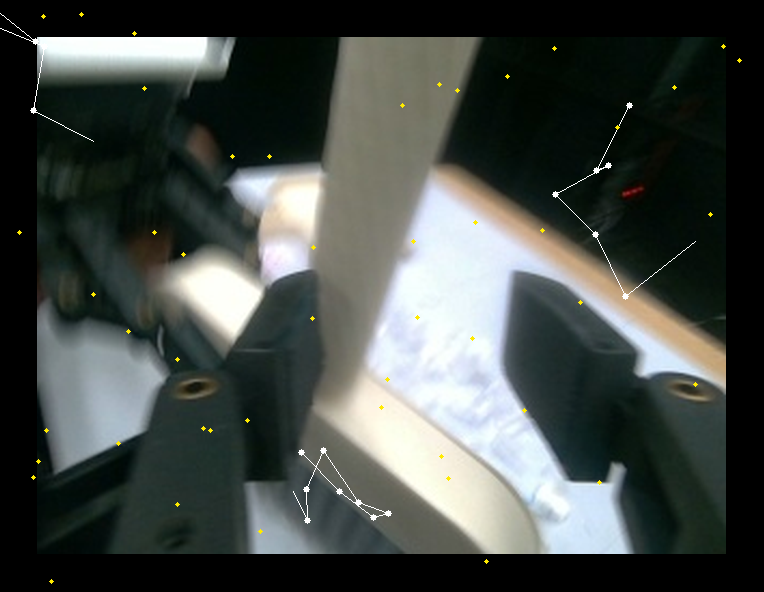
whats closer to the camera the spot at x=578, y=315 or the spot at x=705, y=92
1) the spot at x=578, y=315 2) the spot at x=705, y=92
1)
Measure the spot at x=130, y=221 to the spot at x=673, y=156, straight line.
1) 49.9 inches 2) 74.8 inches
2)
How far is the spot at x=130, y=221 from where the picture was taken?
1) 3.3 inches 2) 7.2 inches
2)
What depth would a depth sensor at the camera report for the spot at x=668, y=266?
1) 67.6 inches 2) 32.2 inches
1)
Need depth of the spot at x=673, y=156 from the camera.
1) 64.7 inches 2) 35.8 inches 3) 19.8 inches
1)
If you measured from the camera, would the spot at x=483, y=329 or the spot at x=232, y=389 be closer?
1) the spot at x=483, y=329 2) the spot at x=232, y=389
2)
